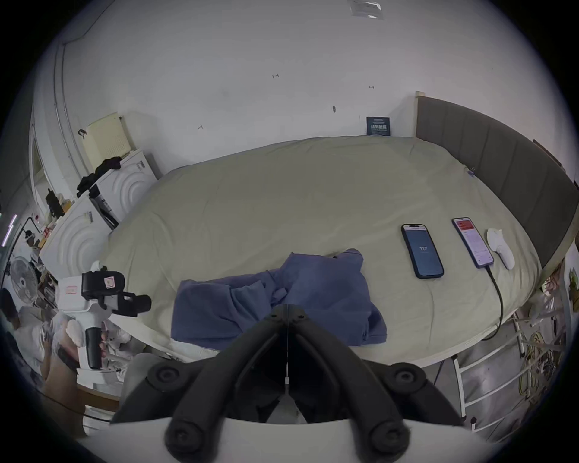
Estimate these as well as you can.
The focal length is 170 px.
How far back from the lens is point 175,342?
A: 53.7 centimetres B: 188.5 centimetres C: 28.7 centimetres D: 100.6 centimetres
C
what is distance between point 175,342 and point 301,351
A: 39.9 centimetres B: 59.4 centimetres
A
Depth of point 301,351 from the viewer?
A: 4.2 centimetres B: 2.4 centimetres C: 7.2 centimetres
C
